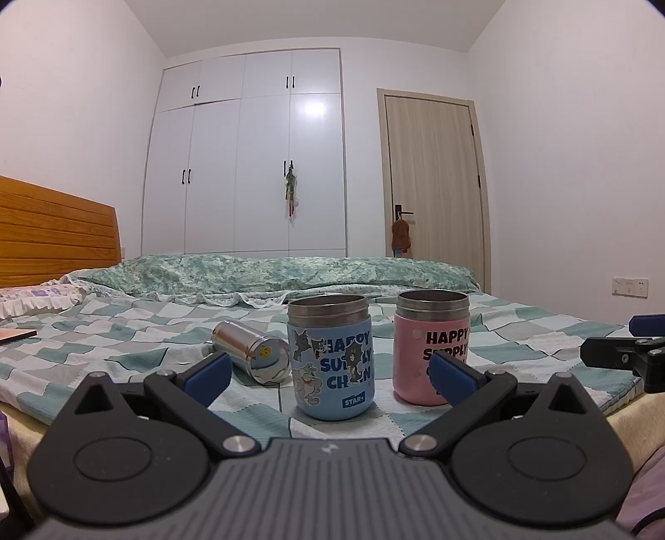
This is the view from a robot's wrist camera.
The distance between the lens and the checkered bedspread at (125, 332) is 2 feet.
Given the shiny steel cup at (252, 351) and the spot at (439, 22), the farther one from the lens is the spot at (439, 22).
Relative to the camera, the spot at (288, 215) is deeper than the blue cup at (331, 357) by 7 feet.
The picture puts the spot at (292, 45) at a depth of 7 feet.
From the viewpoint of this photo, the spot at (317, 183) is 8 feet away.
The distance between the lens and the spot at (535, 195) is 6 feet.
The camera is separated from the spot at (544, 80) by 5 feet.
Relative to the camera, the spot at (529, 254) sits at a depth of 6 feet.
